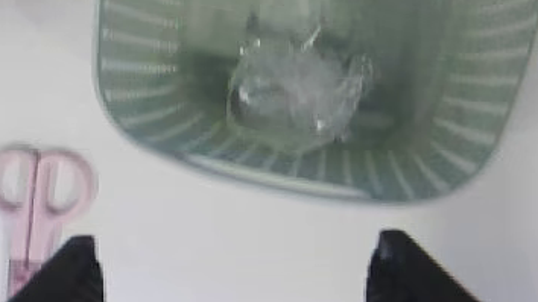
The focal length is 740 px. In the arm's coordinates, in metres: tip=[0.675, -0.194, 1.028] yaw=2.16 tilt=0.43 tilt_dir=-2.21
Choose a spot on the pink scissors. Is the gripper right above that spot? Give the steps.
Pink scissors: pixel (34, 217)
Where the gripper would land: (292, 143)
Gap right in the picture ≈ -0.126 m
Gap up in the picture ≈ -0.040 m
Picture right, in the arm's axes = (cos(yaw), sin(yaw)) = (cos(2.16), sin(2.16)) = (-0.556, 0.831)
Picture up, in the arm's axes = (-sin(yaw), cos(yaw)) = (-0.831, -0.556)
Move = gap right × picture right + gap up × picture up = -0.126 × (-0.556, 0.831) + (-0.040) × (-0.831, -0.556) = (0.103, -0.082) m
Goal = tip + move = (0.675, -0.194) + (0.103, -0.082) = (0.778, -0.276) m
Distance to move = √(0.103² + (-0.082)²) = 0.132 m
Lined up (within 0.02 m)? 0.132 ≥ 0.02, so no
